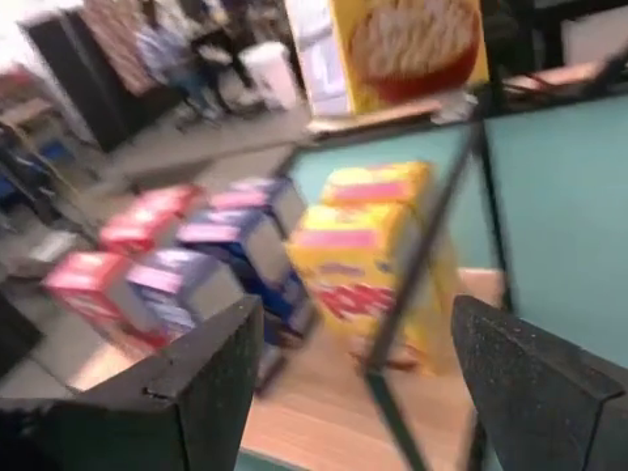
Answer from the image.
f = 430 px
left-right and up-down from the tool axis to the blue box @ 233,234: 75 mm left, then 47 mm down
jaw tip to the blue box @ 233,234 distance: 215 mm
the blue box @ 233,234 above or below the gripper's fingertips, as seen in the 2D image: Above
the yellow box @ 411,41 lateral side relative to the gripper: Right
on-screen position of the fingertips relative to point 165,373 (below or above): Above
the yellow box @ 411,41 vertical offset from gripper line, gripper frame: 72 mm up
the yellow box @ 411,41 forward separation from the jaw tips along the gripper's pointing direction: 86 mm
